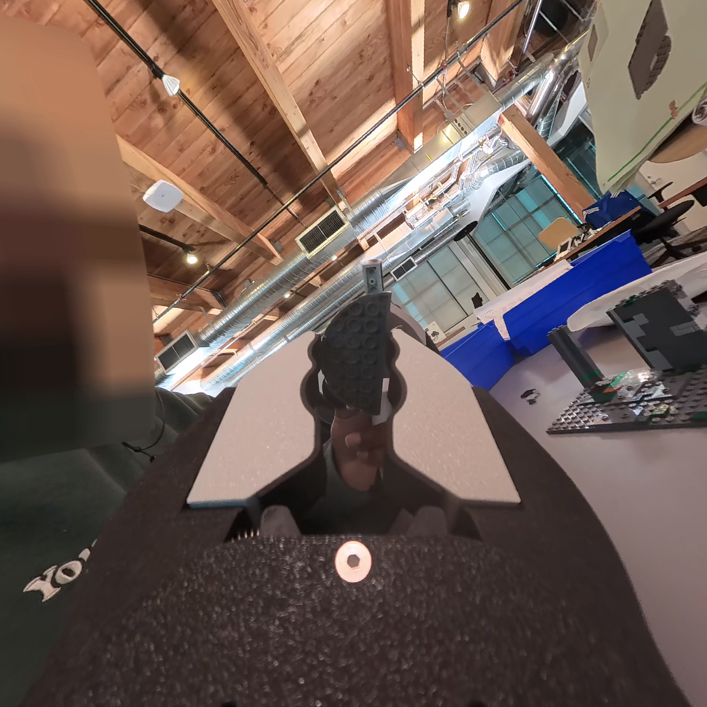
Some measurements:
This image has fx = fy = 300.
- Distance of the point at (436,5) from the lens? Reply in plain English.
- The distance between the lens and the point at (436,5) is 2.88 metres.
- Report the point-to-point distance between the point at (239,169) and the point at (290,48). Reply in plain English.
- Measured in 3D, the distance from the point at (239,169) to the point at (290,48) is 1.15 metres.
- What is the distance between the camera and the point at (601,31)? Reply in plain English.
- The point at (601,31) has a depth from the camera of 0.31 metres.
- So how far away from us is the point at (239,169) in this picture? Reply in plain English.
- The picture puts the point at (239,169) at a depth of 3.19 metres.
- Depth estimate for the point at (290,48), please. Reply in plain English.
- From the viewpoint of this photo, the point at (290,48) is 2.48 metres away.
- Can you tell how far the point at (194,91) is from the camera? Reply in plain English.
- The distance between the camera and the point at (194,91) comes out to 2.34 metres.
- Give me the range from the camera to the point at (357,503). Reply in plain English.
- The picture puts the point at (357,503) at a depth of 0.31 metres.
